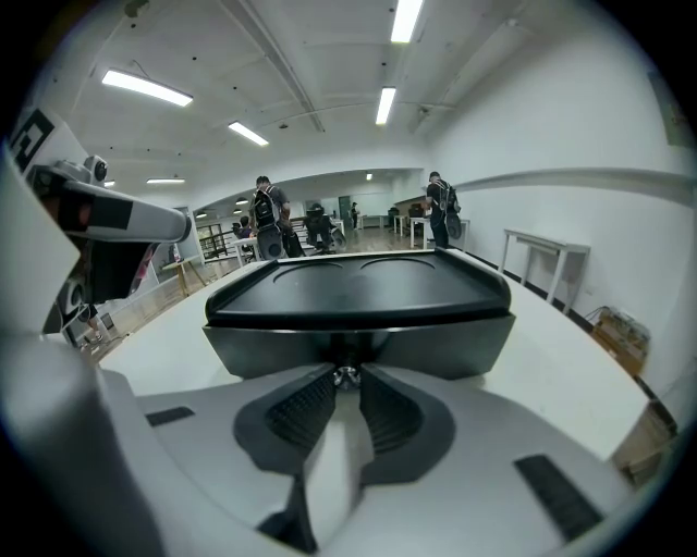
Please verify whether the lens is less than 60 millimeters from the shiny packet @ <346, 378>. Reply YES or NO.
NO.
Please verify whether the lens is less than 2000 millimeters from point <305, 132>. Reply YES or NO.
NO.
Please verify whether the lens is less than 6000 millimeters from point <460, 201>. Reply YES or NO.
YES.
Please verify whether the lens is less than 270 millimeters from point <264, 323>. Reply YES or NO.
YES.
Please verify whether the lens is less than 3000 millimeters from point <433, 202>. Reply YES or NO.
YES.
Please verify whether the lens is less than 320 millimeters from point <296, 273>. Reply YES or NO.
YES.
